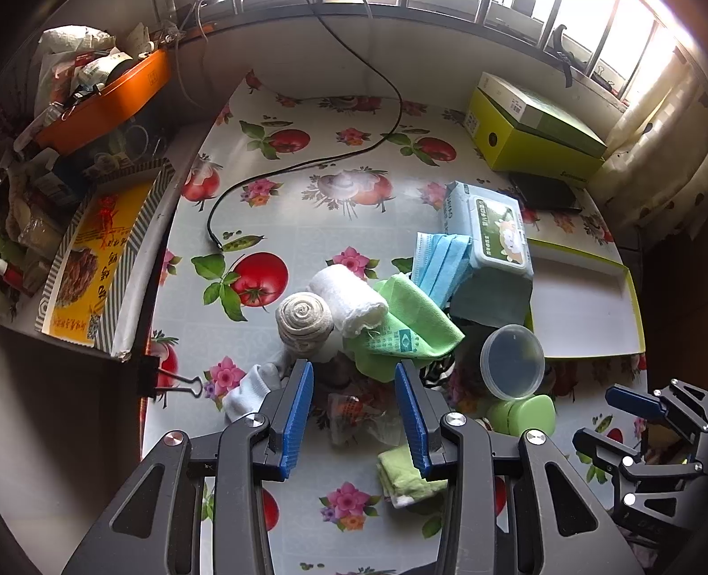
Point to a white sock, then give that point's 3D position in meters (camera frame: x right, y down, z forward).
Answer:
[249, 392], at (-0.091, 0.090, 0.214)

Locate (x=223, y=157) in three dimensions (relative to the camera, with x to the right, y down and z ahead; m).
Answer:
(-0.199, -0.201, 0.352)

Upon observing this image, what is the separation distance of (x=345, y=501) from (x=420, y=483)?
8.0cm

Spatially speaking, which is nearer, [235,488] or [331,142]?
[235,488]

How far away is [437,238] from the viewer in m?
0.241

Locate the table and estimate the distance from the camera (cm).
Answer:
(308,212), 33.7 cm

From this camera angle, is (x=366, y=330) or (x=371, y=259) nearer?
(x=366, y=330)

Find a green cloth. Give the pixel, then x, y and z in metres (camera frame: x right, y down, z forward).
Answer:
[404,331], at (0.039, 0.034, 0.211)

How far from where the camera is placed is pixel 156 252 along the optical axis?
1.085 feet

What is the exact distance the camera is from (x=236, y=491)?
0.157ft

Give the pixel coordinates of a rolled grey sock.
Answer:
(304, 316)

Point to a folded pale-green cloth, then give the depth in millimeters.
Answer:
[404,473], 191 millimeters

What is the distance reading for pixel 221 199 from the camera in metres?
0.337

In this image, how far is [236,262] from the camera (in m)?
0.305

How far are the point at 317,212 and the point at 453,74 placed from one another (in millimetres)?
398

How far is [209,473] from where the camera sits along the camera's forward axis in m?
0.062

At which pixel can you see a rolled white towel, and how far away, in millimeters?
(349, 300), 225 millimeters

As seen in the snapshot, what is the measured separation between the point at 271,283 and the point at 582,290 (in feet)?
1.430

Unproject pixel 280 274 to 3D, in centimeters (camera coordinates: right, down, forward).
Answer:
(-8.2, -1.5, 30.1)

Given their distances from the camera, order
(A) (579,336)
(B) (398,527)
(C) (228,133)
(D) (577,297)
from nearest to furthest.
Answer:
(B) (398,527) < (A) (579,336) < (D) (577,297) < (C) (228,133)

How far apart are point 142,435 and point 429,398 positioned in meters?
0.324

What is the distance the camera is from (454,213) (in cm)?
29.1

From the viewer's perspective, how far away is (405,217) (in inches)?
13.40
